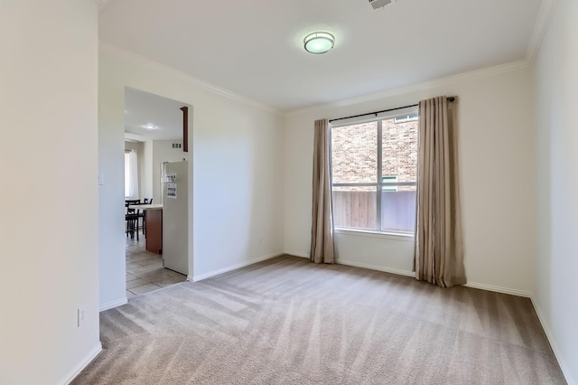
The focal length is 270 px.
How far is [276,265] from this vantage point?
459 cm

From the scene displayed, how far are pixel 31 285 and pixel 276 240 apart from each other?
401 cm

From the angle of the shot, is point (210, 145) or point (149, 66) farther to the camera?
point (210, 145)

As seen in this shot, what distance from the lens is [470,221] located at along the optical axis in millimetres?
3541

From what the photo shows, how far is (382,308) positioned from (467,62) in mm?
3023

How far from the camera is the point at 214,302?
3039 mm

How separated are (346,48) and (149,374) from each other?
335 centimetres

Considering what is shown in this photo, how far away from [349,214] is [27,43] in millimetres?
4258

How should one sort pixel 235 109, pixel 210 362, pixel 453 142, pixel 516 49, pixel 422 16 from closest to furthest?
1. pixel 210 362
2. pixel 422 16
3. pixel 516 49
4. pixel 453 142
5. pixel 235 109

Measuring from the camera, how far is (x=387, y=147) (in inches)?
168

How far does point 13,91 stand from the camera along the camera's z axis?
137 centimetres

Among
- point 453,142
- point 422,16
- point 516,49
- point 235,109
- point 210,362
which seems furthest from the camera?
point 235,109

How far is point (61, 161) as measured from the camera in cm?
173

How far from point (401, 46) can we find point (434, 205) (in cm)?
207

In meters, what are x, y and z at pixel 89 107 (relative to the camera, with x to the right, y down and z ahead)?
(-1.49, -0.64, 2.02)

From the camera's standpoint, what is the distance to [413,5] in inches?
86.9

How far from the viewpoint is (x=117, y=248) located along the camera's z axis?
2992 millimetres

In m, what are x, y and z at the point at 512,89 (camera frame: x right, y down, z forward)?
(2.71, -1.24, 3.27)

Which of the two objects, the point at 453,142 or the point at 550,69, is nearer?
the point at 550,69

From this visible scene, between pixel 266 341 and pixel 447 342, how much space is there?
59.2 inches

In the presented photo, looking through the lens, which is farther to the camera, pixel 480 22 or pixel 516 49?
pixel 516 49

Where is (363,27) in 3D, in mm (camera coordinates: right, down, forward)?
(689, -1525, 2498)

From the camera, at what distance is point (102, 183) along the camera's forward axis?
2848mm
